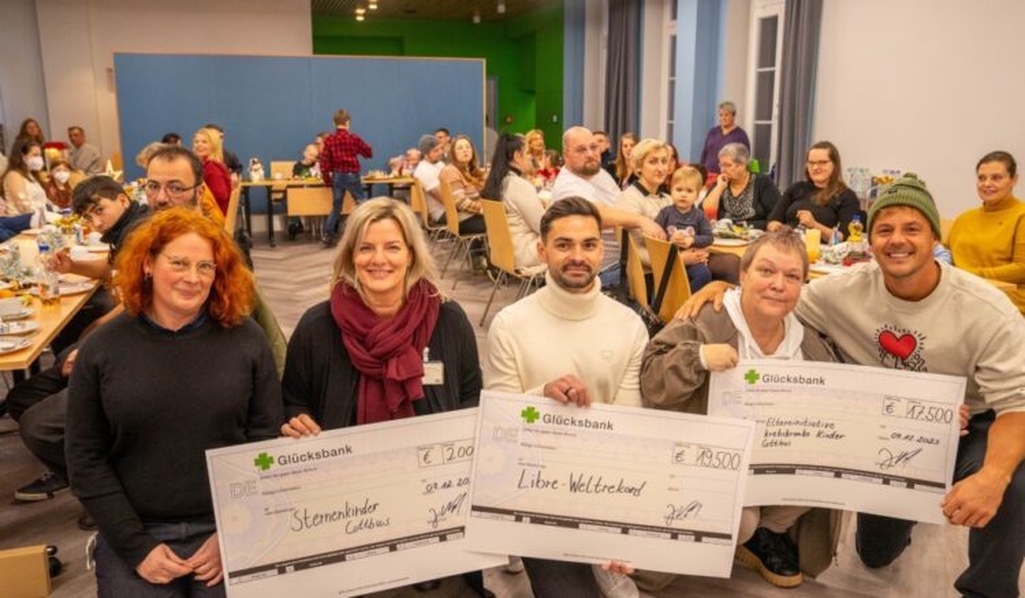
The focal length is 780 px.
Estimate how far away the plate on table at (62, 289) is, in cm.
333.0
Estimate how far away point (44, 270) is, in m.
3.146
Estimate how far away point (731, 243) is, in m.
4.574
